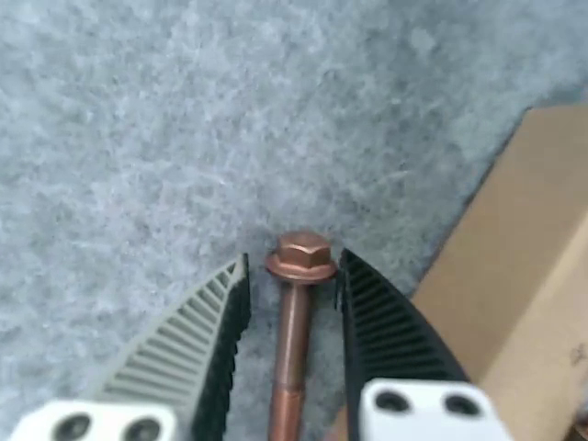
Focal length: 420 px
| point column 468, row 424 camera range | 7 centimetres |
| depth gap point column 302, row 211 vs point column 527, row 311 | 2 centimetres |
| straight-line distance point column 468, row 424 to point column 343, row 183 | 7 centimetres |
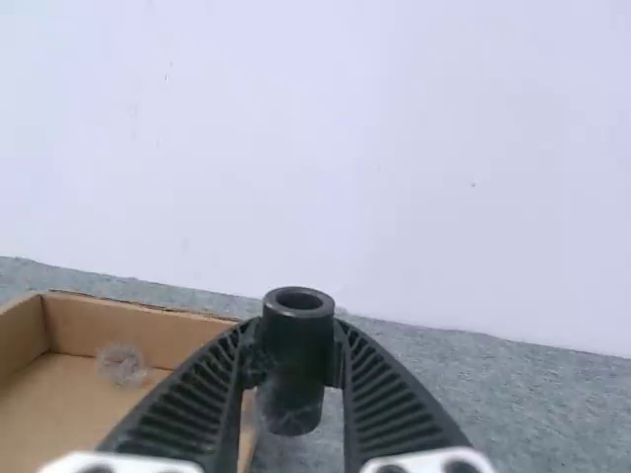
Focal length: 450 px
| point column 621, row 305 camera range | 47 centimetres |
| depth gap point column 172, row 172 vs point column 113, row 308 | 13 centimetres |
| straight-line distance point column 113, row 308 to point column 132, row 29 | 28 centimetres |
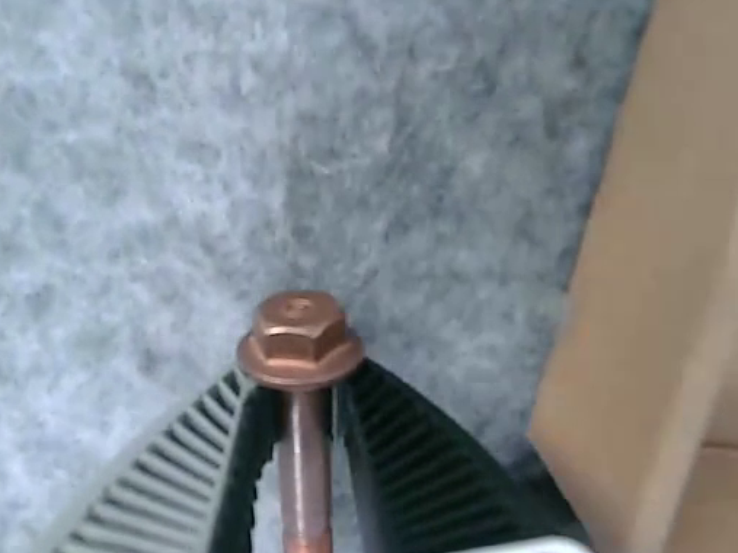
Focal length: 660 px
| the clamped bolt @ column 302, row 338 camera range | 11 centimetres |
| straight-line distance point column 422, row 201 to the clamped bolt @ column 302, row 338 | 4 centimetres |
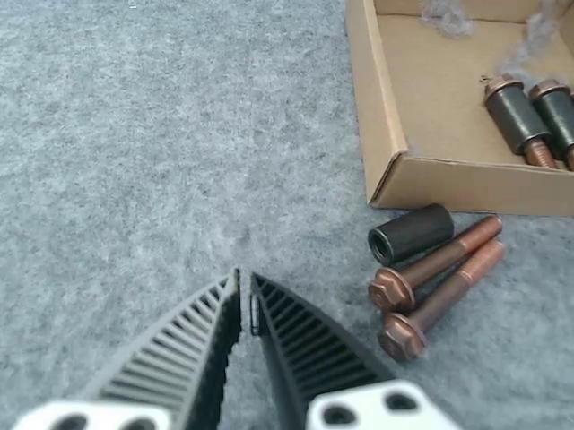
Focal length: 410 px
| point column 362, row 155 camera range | 21 centimetres |
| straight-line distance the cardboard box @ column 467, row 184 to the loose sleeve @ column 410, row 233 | 3 centimetres |
